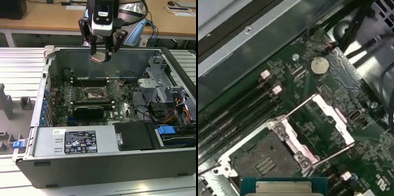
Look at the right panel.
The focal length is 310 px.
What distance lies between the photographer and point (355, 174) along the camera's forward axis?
33.1 centimetres

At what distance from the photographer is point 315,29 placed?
0.344 metres

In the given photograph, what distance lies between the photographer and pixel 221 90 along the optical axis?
319mm

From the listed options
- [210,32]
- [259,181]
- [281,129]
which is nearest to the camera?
[259,181]

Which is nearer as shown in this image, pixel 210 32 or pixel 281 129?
pixel 210 32

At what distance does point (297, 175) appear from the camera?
0.328 metres

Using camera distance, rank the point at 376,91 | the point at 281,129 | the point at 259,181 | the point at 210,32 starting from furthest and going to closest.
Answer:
the point at 376,91 → the point at 281,129 → the point at 210,32 → the point at 259,181

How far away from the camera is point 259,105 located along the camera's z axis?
33.1 cm

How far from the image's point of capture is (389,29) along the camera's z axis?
0.361m

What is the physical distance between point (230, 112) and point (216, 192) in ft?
0.288

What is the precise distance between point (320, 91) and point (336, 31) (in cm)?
7.5

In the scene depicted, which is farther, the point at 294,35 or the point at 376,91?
the point at 376,91

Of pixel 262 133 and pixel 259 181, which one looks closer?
pixel 259 181

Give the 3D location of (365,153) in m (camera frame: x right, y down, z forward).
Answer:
(0.075, 0.061, 0.339)

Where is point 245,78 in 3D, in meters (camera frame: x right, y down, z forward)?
(-0.056, -0.022, 0.333)

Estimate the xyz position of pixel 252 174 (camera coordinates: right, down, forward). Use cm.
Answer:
(-4.6, 8.2, 32.4)

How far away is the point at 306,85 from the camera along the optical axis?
34.0 centimetres

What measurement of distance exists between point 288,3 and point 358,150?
0.199 meters

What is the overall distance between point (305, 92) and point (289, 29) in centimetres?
7.7

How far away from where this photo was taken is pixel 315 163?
330mm

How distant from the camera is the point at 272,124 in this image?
331 millimetres

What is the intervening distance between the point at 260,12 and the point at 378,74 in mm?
208

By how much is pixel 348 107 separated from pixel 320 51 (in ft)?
0.224
